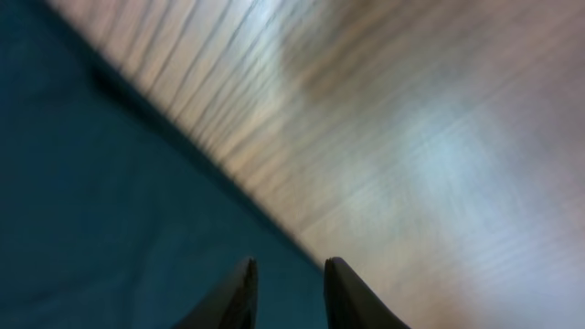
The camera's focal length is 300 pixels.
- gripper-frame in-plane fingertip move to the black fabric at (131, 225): left by 11.8 centimetres, down by 6.1 centimetres
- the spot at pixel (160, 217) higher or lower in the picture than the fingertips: higher
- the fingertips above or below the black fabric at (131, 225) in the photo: below
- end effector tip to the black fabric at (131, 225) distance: 17.0 centimetres
